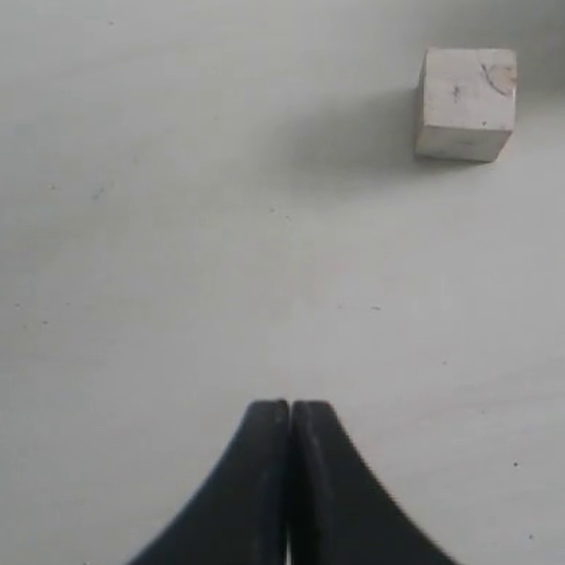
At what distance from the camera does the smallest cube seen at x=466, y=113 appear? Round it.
32 centimeters

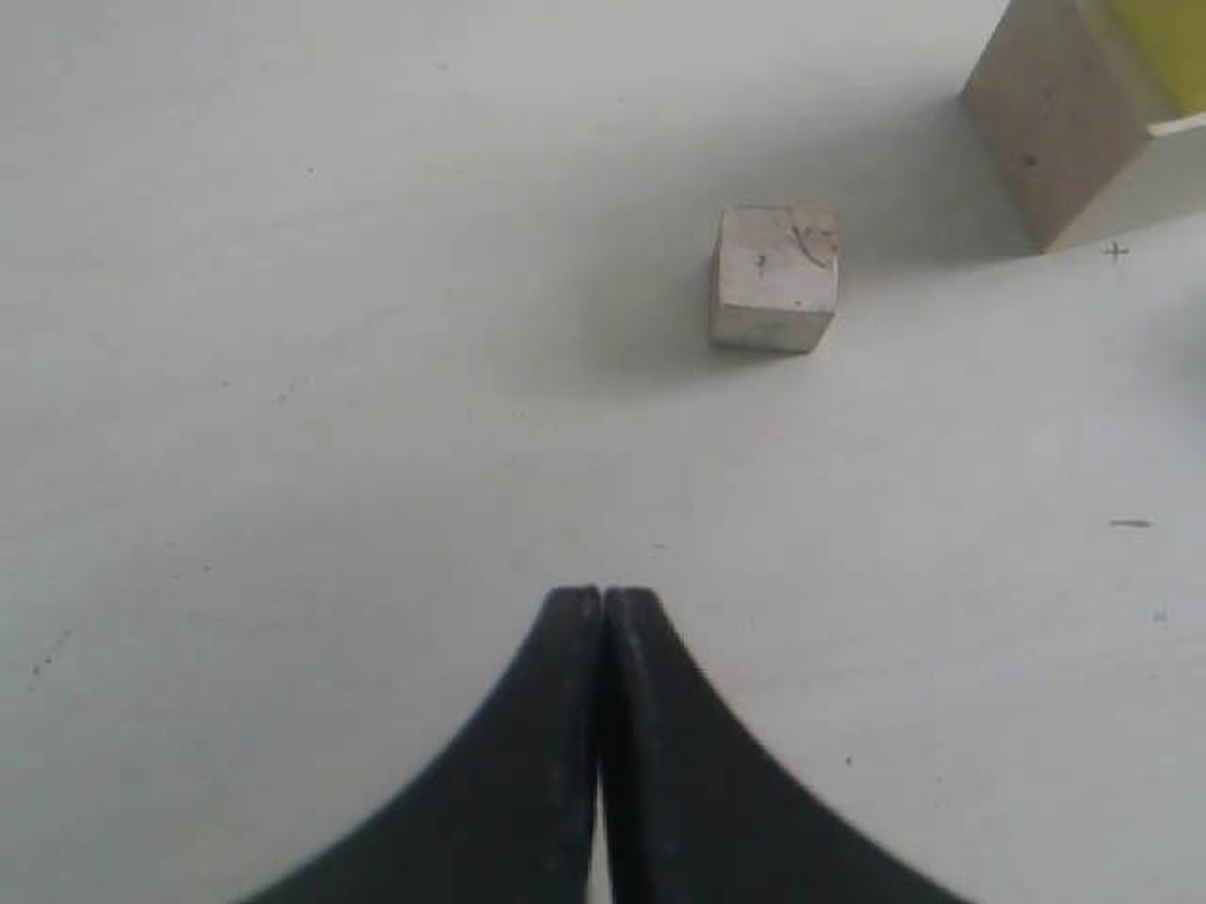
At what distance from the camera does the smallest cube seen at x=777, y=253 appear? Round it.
32 centimeters

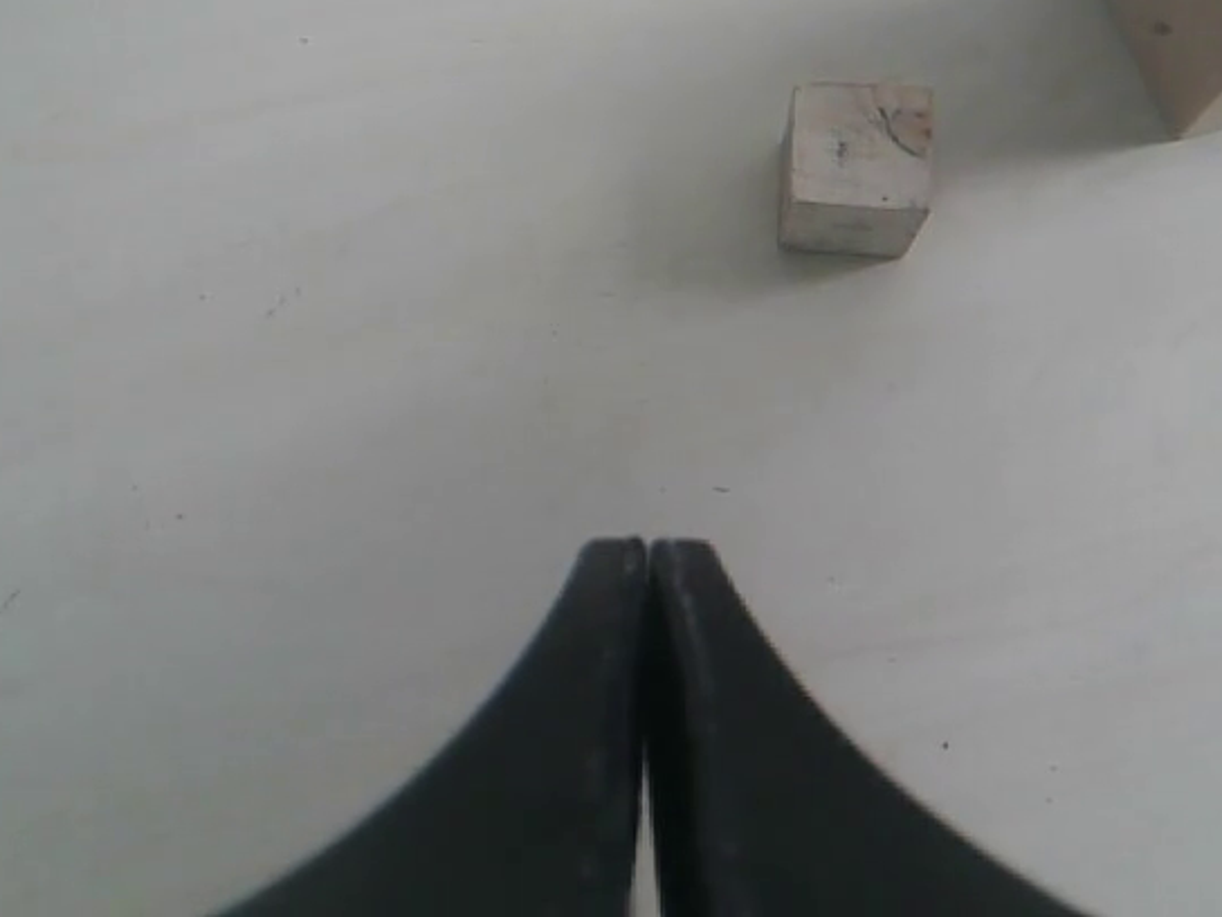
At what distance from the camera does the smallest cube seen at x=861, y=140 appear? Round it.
32 centimeters

